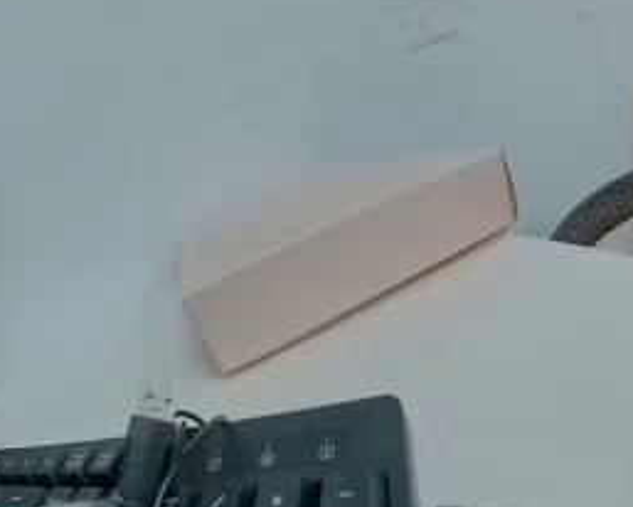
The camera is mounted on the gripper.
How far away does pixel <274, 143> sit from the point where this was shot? Measured from the camera, pixel <274, 143> is 0.547 m away.
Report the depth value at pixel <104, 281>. Pixel <104, 281> sits 0.462 m from the camera.
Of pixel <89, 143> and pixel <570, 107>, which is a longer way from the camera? Between pixel <89, 143> and pixel <570, 107>, the object deeper in the scene is pixel <570, 107>.
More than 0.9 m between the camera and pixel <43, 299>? no
